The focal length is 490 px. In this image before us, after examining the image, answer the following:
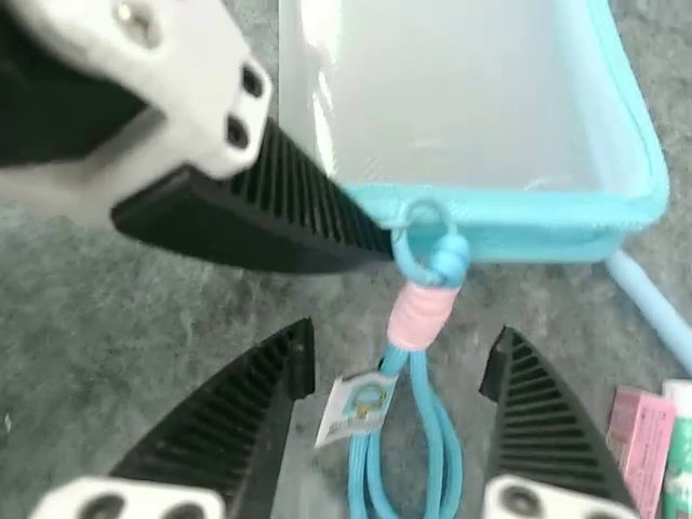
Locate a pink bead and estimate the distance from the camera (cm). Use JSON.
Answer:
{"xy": [418, 307], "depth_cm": 13.9}

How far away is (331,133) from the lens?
20.1 cm

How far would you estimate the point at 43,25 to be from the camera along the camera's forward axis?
5.1 cm

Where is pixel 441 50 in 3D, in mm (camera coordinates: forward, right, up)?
(212, 37, 91)

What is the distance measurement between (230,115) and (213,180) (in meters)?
0.010

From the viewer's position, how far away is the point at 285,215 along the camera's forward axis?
3.50 inches

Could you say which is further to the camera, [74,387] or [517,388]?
[74,387]

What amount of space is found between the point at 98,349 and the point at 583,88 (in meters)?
0.220

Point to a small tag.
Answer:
(357, 407)

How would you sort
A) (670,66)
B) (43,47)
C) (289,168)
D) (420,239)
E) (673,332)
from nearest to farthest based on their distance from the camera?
(43,47), (289,168), (420,239), (673,332), (670,66)

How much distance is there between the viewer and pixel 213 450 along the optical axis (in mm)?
85

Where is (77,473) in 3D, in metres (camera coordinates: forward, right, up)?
(0.174, -0.100, -0.076)

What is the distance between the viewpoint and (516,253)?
16.6cm

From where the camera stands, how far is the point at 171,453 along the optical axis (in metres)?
0.083

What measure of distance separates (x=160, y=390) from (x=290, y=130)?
113mm

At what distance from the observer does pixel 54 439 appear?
17.5 centimetres

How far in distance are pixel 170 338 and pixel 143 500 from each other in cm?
12.0

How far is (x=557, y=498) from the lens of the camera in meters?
0.074

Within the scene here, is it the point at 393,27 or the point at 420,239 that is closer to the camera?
the point at 420,239
